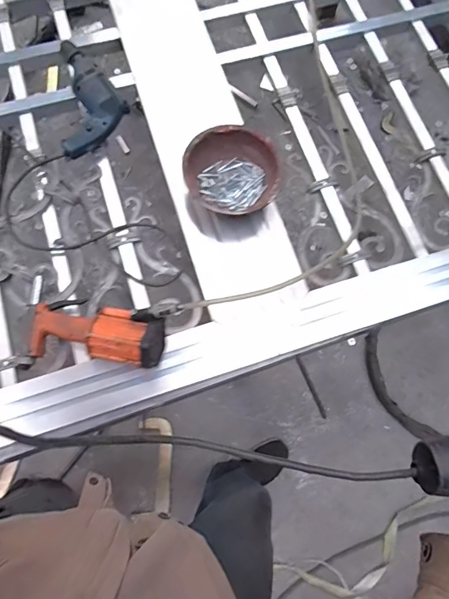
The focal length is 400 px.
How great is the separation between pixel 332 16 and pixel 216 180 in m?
0.645

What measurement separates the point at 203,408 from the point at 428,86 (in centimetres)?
159.6

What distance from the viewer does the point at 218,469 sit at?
1.158 m

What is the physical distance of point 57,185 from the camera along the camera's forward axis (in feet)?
2.752

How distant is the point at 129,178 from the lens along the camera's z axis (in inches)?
61.55

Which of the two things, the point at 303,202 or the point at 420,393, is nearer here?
the point at 303,202

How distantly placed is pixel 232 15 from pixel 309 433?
1239 mm

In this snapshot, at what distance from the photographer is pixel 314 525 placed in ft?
4.117

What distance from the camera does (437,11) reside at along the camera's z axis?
1.036m

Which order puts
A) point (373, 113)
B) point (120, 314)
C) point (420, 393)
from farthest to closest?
point (373, 113) → point (420, 393) → point (120, 314)

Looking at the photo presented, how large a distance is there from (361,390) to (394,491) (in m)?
0.317

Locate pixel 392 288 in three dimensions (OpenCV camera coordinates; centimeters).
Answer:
(34.3, -2.2, 80.9)

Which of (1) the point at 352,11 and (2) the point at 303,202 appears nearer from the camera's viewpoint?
(2) the point at 303,202

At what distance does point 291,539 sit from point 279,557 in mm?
64

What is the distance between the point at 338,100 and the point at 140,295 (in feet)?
2.170

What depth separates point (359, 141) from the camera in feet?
2.979

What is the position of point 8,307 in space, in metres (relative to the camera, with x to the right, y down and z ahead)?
(-0.430, 0.016, 0.790)

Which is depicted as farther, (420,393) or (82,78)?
(420,393)

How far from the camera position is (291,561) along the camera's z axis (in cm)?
123.4

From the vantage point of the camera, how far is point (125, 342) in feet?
2.280

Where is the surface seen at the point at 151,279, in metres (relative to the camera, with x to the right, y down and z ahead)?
(-0.151, -0.041, 0.824)

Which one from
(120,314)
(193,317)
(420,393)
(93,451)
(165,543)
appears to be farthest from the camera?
(420,393)

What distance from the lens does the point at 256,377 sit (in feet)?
4.432
